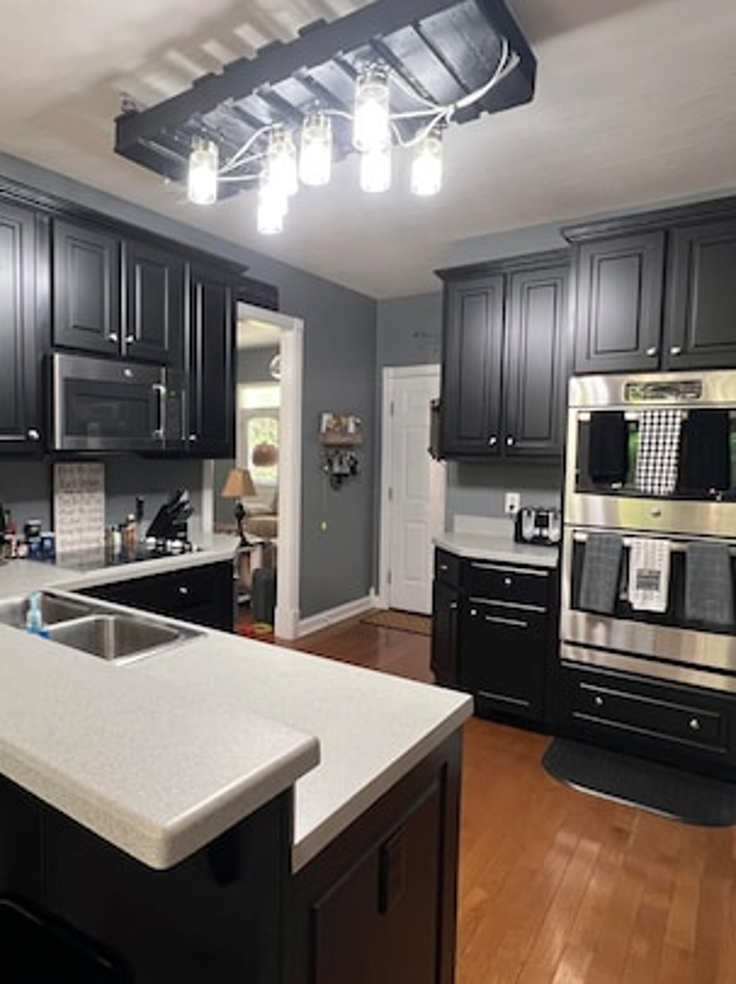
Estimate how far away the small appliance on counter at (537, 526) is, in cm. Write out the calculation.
Endpoints: (513, 526), (560, 526)
Physical size ~ 28.0 cm
Size in pixels = 560 - 513 = 47 px
Focal length ~ 650 px
Distance from the camera = focal length * physical size / size in pixels = 650 * 28.0 / 47 = 387.2 cm
